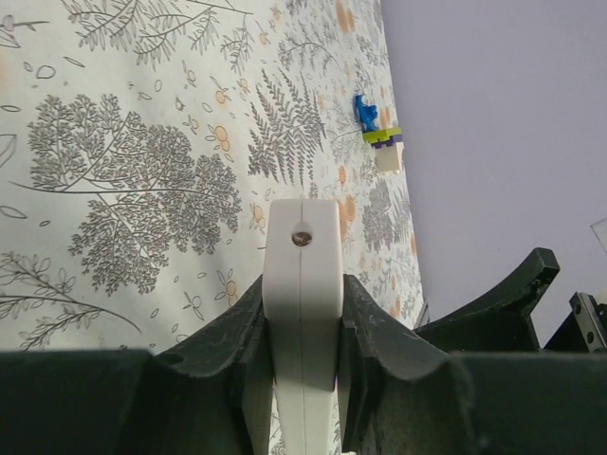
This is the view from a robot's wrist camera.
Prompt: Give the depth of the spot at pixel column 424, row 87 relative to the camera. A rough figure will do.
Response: Depth: 73 centimetres.

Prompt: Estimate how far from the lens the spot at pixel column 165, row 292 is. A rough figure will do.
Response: Roughly 20 centimetres from the viewpoint.

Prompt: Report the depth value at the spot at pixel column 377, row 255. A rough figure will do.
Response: Roughly 54 centimetres from the viewpoint.

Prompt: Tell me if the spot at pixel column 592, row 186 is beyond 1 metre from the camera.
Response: nope

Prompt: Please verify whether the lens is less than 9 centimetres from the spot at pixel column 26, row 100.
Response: nope

